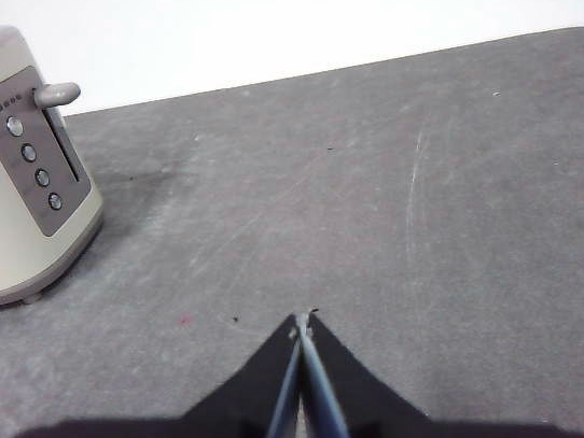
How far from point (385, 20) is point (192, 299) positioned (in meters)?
0.53

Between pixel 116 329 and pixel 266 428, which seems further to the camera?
pixel 116 329

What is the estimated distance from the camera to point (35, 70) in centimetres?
37.8

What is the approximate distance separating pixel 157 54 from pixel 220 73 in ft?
0.31

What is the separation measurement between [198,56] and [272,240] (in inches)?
18.16

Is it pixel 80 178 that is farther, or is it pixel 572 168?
pixel 80 178

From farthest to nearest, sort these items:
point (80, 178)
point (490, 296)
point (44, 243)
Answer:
point (80, 178), point (44, 243), point (490, 296)

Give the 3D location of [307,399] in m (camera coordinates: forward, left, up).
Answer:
(0.115, -0.004, -0.043)

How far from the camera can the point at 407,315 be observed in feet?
0.94

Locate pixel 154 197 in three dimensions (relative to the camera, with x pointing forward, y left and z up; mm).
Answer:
(492, 138, 22)

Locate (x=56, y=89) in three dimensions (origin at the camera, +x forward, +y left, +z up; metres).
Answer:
(0.369, 0.175, 0.096)

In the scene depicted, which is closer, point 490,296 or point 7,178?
point 490,296

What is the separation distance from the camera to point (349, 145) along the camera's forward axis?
0.50 metres

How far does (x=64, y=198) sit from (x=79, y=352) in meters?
0.13

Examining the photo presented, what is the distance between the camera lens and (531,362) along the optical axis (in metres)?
0.24

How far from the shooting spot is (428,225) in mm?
359

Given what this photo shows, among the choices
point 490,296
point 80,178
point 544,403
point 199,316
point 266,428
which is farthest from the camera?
point 80,178

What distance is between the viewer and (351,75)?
69.9 cm

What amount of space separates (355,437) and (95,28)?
78.9cm

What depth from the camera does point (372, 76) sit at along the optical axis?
0.68 meters

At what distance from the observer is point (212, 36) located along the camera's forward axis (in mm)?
725

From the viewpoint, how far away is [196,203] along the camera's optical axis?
463mm

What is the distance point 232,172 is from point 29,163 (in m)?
0.20
